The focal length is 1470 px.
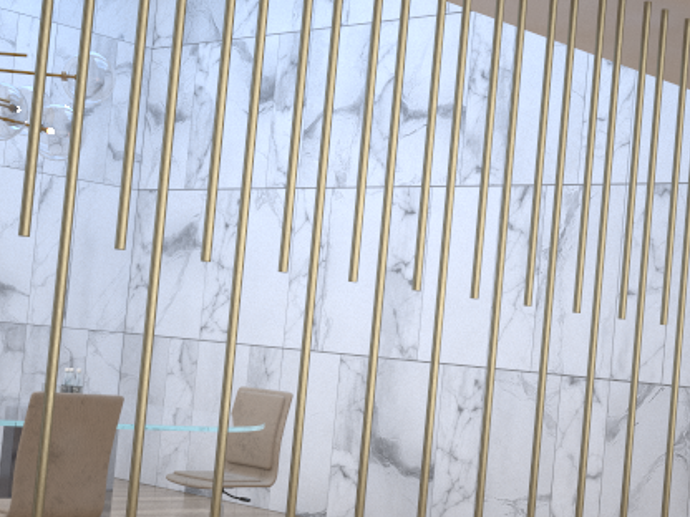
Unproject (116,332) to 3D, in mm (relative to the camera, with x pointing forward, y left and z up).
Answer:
(12730, 1973, -640)

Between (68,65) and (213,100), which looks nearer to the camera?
(68,65)

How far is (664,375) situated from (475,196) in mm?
1964

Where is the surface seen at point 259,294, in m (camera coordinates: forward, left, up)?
(11.63, 0.67, -0.28)

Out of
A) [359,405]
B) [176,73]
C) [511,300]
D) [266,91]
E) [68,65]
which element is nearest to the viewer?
[176,73]

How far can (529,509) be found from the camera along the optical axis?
4179mm

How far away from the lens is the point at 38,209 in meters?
12.1

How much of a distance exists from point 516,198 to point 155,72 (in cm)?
422

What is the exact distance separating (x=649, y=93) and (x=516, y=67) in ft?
17.9

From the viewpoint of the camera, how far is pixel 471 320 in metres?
10.1

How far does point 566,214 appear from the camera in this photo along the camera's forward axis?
966 cm

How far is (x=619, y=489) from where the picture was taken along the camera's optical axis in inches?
360

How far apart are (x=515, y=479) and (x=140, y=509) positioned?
277 centimetres

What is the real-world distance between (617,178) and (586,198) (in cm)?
519

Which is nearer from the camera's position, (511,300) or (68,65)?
(68,65)

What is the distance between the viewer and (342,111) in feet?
36.8

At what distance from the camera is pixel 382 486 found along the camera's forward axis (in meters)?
10.5

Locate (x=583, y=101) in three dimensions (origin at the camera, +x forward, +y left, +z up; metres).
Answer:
(9.66, -1.56, 1.03)

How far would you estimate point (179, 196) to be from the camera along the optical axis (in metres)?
12.4

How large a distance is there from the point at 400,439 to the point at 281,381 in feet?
4.30

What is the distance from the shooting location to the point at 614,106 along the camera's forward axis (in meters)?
4.42

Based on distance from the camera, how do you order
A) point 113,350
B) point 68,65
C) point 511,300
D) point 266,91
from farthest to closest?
point 113,350 → point 266,91 → point 511,300 → point 68,65

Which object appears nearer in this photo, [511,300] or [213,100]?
[511,300]
